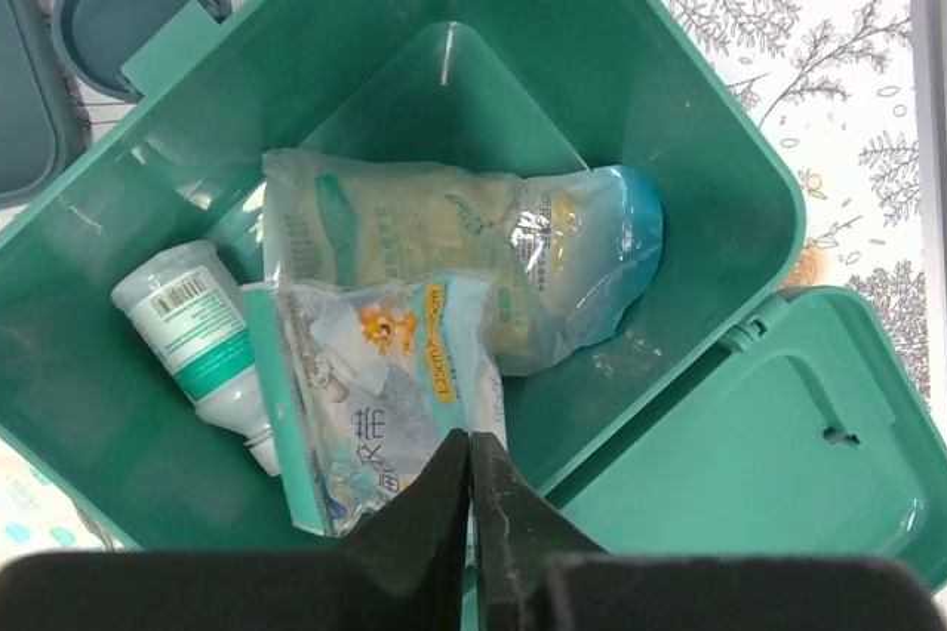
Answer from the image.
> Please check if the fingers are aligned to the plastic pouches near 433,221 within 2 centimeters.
No.
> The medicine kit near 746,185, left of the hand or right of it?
right
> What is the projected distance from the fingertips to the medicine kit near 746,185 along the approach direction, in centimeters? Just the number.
9.1
